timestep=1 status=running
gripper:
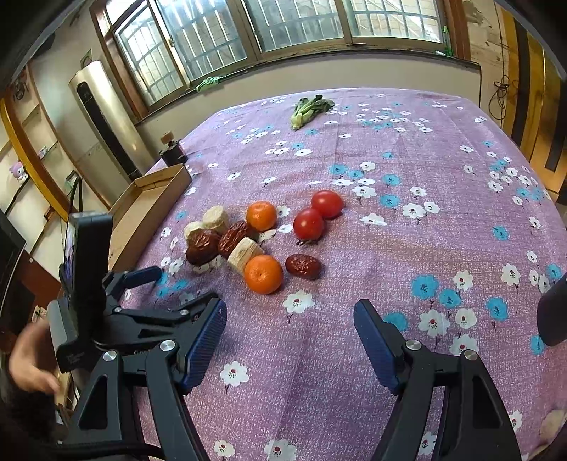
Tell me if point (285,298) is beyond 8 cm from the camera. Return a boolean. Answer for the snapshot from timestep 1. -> true
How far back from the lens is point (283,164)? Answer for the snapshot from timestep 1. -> 31.9 cm
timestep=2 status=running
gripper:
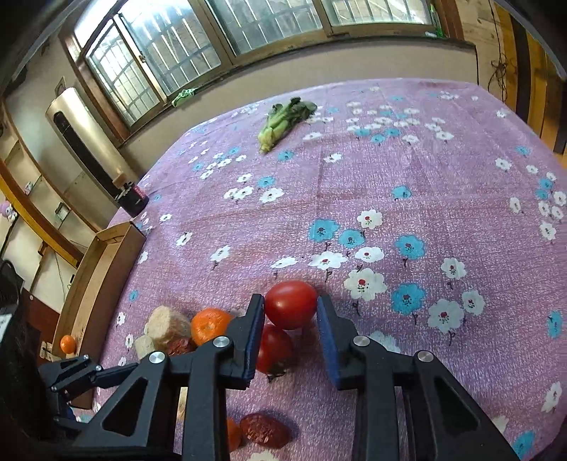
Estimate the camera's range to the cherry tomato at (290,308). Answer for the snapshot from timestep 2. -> 11.9 cm
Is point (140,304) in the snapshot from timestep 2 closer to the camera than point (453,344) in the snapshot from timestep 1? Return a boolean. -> false
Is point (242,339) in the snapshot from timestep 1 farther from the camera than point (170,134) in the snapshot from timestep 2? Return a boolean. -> false
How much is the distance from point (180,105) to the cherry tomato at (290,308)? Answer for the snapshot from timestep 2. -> 159.8 cm
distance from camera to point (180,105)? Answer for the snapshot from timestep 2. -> 113.1 cm
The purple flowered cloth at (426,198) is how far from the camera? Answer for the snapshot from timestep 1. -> 20.9 cm
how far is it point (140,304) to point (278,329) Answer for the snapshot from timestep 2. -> 18.8 cm
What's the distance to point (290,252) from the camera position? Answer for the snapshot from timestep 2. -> 17.7 cm
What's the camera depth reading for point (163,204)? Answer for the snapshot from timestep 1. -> 31.7 cm
